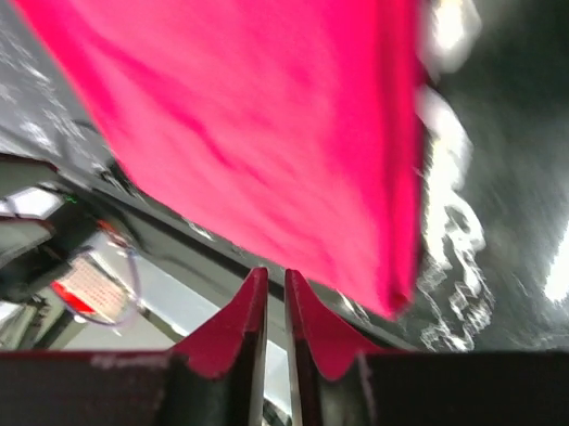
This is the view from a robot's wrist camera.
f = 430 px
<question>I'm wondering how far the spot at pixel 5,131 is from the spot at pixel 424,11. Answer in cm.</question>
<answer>about 66.4 centimeters</answer>
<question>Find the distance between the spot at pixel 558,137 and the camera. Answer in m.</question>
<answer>about 0.112 meters</answer>
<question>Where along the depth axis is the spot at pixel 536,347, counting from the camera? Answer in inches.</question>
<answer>about 7.1 inches</answer>
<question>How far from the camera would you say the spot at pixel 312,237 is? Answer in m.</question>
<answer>about 0.208 meters</answer>
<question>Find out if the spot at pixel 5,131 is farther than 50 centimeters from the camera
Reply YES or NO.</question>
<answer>YES</answer>
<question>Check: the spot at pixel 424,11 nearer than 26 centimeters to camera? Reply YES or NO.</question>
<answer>YES</answer>
